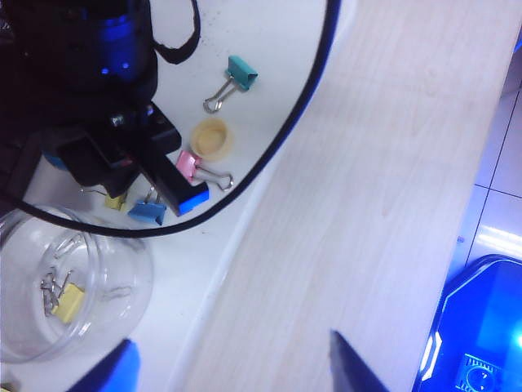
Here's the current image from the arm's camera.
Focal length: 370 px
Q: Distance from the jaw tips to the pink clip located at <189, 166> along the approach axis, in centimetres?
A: Roughly 20.2 centimetres
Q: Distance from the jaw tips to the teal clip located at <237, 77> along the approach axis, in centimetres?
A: Roughly 24.7 centimetres
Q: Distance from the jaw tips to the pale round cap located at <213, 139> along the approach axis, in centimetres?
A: Roughly 21.5 centimetres
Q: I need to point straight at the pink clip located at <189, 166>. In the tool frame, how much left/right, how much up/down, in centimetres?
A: 5.4 centimetres to the left / 4.1 centimetres down
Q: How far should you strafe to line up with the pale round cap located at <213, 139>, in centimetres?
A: 3.7 centimetres to the left
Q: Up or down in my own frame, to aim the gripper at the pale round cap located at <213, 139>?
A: Down
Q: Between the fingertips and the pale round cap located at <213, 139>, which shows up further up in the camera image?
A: The pale round cap located at <213, 139>
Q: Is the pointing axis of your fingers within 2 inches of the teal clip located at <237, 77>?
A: Yes
